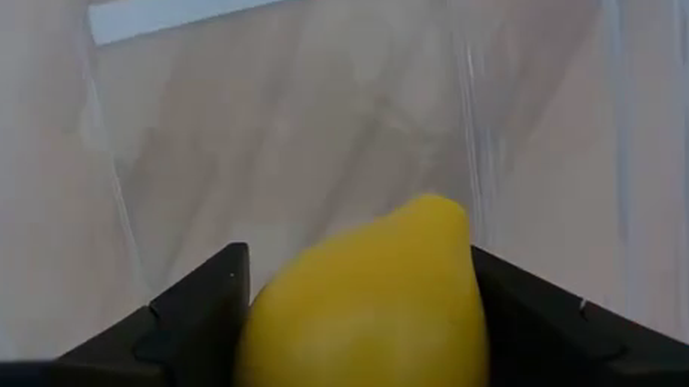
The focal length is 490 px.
1. For this photo, is the yellow lemon near <362, 322> or the point at <437, 66> closer to the camera?
the yellow lemon near <362, 322>
2. For this photo, is the point at <601, 259> or the point at <425, 244> closer to the camera?
the point at <425, 244>
3. For this photo, is the point at <211, 165> or the point at <286, 301> closer to the camera?
the point at <286, 301>
